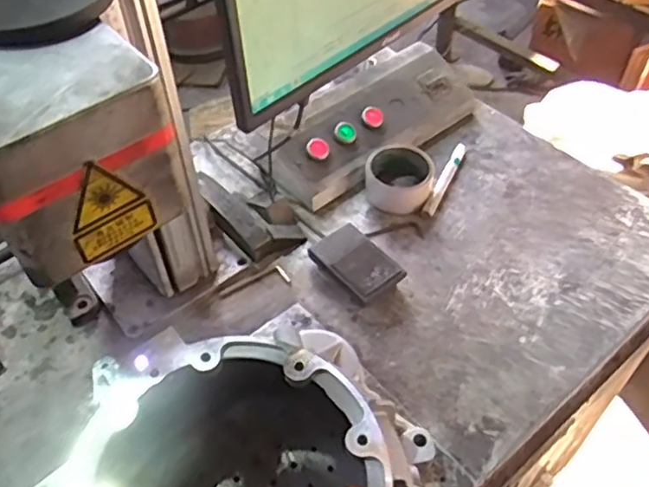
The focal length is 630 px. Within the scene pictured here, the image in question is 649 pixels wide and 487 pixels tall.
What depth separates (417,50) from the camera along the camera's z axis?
38.94 inches

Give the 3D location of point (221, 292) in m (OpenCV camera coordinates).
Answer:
(-0.125, 0.059, 0.762)

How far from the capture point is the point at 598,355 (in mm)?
711

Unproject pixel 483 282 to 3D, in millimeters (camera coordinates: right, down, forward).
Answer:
(192, 47, 779)

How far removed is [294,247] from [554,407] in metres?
0.352

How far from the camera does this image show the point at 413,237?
2.726 feet

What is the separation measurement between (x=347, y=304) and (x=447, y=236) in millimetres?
174

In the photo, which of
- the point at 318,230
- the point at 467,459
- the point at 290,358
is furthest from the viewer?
the point at 318,230

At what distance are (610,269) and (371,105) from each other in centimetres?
38.2

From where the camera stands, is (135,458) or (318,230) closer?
(135,458)

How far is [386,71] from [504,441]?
1.822ft

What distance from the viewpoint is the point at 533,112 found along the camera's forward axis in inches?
59.51

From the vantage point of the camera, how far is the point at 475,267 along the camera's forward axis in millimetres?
795

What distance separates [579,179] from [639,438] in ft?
3.076

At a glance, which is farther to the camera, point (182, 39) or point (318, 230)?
point (318, 230)

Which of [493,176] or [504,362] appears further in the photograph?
[493,176]

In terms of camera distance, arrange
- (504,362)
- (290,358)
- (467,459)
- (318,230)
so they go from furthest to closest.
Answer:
1. (318,230)
2. (504,362)
3. (467,459)
4. (290,358)

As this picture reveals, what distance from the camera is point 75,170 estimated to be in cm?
29.7

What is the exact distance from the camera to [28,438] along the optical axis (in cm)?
65.1

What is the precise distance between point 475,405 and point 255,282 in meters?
0.288

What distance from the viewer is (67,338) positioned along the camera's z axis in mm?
725

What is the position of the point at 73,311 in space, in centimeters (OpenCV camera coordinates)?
(-29.6, 8.0, 74.2)

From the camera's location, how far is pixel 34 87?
29.2cm
